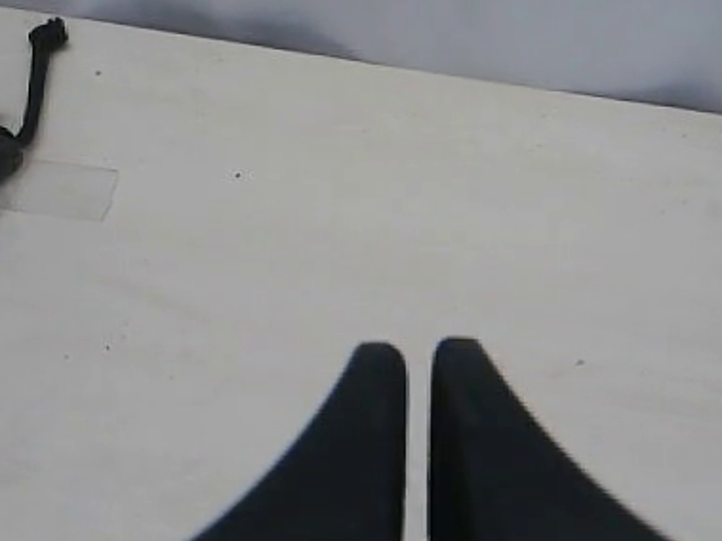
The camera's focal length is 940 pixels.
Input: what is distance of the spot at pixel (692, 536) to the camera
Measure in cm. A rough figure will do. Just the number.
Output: 37
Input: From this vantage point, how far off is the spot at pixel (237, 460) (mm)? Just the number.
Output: 378
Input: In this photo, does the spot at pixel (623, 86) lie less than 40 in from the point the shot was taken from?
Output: yes
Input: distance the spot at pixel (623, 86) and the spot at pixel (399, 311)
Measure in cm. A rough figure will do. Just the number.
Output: 19
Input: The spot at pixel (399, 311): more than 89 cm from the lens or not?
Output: no
